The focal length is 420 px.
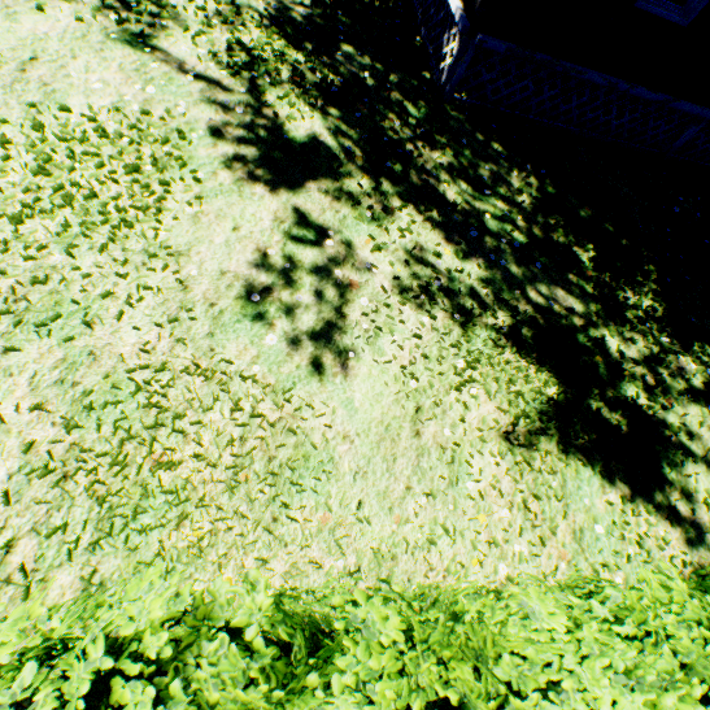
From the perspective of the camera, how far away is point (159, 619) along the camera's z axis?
150 centimetres

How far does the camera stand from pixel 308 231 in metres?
4.59

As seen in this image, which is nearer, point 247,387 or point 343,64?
point 247,387

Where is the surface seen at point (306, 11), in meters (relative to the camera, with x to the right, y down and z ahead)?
(-0.79, -5.70, 6.57)

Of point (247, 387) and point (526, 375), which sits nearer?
point (247, 387)

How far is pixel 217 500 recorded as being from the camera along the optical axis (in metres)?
3.18

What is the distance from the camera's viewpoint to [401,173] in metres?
5.52

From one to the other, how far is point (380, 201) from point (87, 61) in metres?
3.78

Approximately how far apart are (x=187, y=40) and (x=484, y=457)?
640 cm

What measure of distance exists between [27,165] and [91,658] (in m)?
4.39

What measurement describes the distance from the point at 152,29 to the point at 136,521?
19.7 ft

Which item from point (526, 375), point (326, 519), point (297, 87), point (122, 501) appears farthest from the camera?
point (297, 87)

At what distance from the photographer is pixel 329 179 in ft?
16.5

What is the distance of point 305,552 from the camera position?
326 cm

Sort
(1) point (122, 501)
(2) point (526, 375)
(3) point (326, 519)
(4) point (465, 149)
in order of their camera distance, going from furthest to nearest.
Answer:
(4) point (465, 149) > (2) point (526, 375) > (3) point (326, 519) > (1) point (122, 501)

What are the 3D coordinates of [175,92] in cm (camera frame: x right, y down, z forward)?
(-217, -319, 489)

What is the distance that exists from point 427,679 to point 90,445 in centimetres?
276

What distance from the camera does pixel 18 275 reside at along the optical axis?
3445mm

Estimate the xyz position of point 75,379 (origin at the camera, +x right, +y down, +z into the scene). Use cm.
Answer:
(-217, 18, 327)

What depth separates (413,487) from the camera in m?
3.73

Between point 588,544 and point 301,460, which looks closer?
point 301,460

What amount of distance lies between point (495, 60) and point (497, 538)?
6673 mm

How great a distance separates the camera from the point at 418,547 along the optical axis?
352cm
